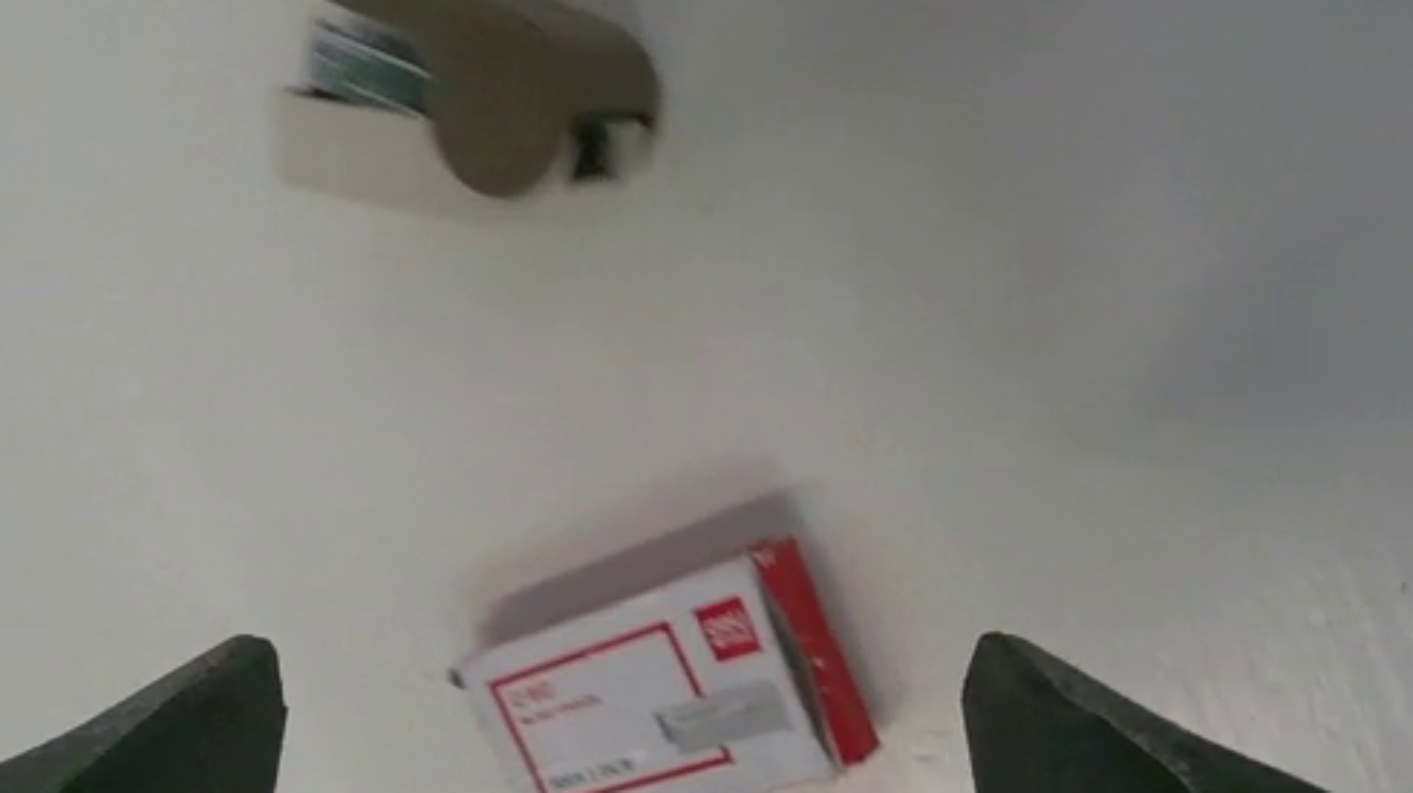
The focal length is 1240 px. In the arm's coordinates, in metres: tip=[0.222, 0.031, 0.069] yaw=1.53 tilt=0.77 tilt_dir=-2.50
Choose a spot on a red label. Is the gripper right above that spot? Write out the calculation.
Red label: pixel (722, 615)
Going straight down, the gripper lands at: (818, 521)
Offset right in the image ≈ -0.010 m
Offset up in the image ≈ -0.013 m
Image right, in the arm's axes = (cos(yaw), sin(yaw)) = (cos(1.53), sin(1.53)) = (0.041, 0.999)
Image up, in the arm's axes = (-sin(yaw), cos(yaw)) = (-0.999, 0.041)
Move = offset right × image right + offset up × image up = -0.010 × (0.041, 0.999) + (-0.013) × (-0.999, 0.041) = (0.013, -0.011) m
New position = tip + move = (0.222, 0.031) + (0.013, -0.011) = (0.235, 0.020) m
Length of the move = √(0.013² + (-0.011)²) = 0.017 m
Lined up (within 0.02 m)? 0.017 < 0.02, so yes
